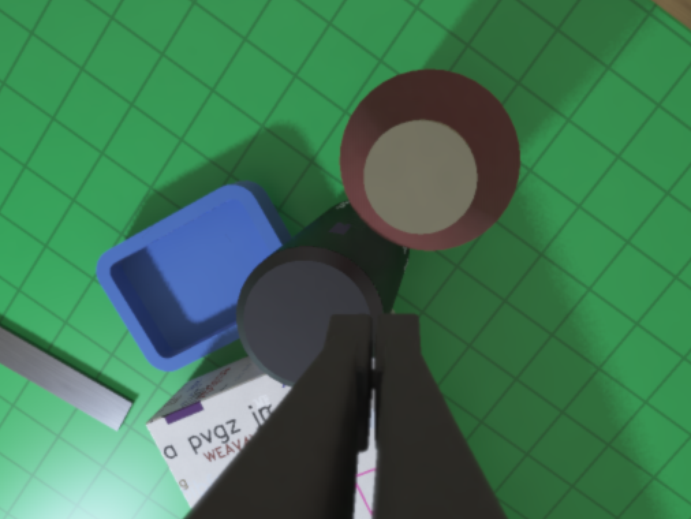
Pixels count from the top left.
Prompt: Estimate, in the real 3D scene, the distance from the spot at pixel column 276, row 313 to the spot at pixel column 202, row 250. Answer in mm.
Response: Roughly 147 millimeters.

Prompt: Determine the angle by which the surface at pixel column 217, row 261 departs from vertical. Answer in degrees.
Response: Roughly 90°.

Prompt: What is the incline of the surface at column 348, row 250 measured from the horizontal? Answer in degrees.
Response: Roughly 89°.

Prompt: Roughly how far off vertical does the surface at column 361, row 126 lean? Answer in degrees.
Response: Roughly 27°.

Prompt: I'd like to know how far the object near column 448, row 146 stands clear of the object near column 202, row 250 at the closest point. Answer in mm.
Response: Roughly 63 millimeters.

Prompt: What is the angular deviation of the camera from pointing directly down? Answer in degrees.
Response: Roughly 16°.

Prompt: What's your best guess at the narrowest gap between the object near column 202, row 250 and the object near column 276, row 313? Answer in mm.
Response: Roughly 5 millimeters.

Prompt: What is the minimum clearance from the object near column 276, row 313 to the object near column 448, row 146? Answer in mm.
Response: Roughly 12 millimeters.

